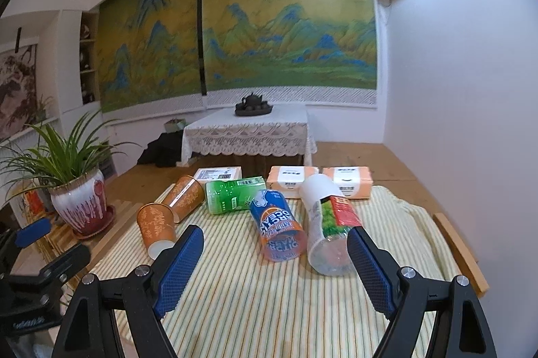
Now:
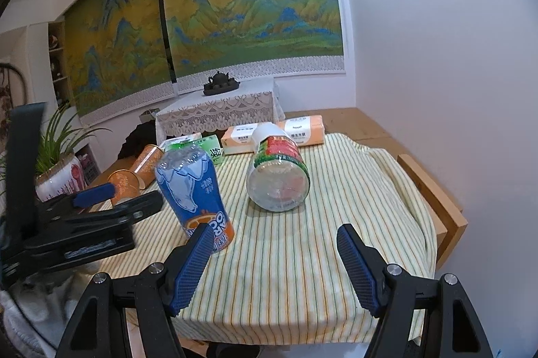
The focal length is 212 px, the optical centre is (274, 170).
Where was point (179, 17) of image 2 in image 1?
[216, 29]
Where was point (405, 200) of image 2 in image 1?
[440, 265]
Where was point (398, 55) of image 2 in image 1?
[434, 98]
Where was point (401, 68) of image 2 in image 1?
[435, 111]
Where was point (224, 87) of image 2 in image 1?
[257, 110]
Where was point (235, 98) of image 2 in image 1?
[269, 124]
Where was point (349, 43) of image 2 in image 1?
[383, 78]
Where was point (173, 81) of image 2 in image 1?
[203, 94]
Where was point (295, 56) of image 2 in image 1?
[329, 86]
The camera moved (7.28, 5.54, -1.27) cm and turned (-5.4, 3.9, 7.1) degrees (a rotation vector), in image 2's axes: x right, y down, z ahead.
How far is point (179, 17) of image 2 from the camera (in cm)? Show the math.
In image 1: (216, 29)
Lens distortion: too large to triangulate
Estimated depth: about 131.8 cm
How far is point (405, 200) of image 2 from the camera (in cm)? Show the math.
In image 1: (440, 265)
Lens distortion: too large to triangulate
Estimated depth: about 30.3 cm
